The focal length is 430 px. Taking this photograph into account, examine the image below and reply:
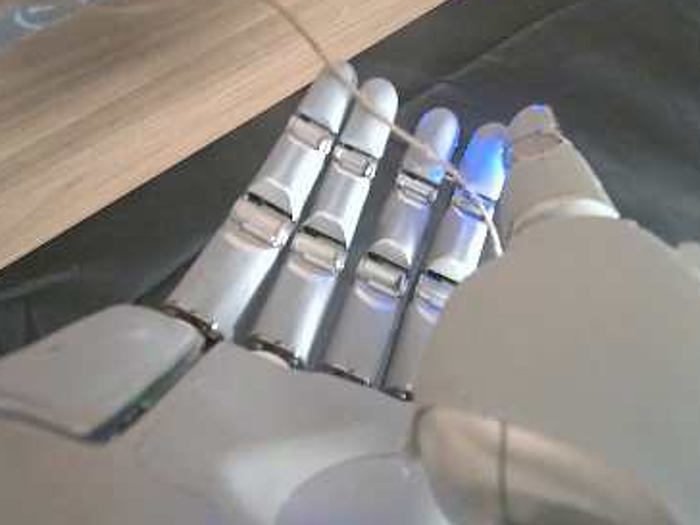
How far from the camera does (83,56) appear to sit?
23.9 cm

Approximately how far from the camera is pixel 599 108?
1.846ft

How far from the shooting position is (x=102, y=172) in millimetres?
370

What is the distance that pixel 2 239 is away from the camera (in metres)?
0.366

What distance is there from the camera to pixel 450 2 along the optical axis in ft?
1.786

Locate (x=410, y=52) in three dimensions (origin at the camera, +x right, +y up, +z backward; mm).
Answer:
(74, 234, -521)

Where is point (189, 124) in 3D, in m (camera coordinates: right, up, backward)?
(-0.142, 0.113, -0.390)

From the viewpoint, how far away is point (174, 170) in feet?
1.481

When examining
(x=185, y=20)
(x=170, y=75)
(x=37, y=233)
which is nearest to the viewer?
(x=185, y=20)

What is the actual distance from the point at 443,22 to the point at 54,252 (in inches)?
19.58

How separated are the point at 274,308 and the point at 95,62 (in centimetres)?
22.3

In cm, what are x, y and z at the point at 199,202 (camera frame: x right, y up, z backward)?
(-15.6, 5.7, -45.3)

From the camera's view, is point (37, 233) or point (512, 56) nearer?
point (37, 233)

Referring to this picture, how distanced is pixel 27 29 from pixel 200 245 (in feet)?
0.865

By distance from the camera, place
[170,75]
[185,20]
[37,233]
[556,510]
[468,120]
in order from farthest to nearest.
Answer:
[468,120] > [37,233] > [170,75] > [185,20] > [556,510]

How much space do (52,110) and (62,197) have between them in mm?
124

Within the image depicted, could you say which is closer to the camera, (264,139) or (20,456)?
(20,456)

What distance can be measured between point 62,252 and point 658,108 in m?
0.747

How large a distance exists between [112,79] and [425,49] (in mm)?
376

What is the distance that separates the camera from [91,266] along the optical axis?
435mm

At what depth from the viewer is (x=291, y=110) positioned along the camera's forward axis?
48.1 cm

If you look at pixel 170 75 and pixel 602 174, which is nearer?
pixel 170 75

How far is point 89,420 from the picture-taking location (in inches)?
2.44
